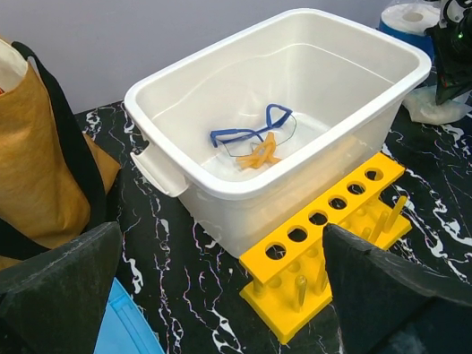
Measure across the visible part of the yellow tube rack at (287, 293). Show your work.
Actual size ≈ 24.4 cm
Opposite edges: (254, 308), (404, 170)
Size in pixels = √((404 - 254)² + (308 - 170)²) = 204 px
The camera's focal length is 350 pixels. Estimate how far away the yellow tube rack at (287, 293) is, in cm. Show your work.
Distance = focal length × actual size / size in pixels = 350 × 24.4 / 204 = 41.9 cm
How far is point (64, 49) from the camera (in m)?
0.612
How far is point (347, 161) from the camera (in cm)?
43.7
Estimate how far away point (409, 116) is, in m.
0.610
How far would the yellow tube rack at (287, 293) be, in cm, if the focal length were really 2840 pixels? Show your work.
Distance = focal length × actual size / size in pixels = 2840 × 24.4 / 204 = 339.7 cm
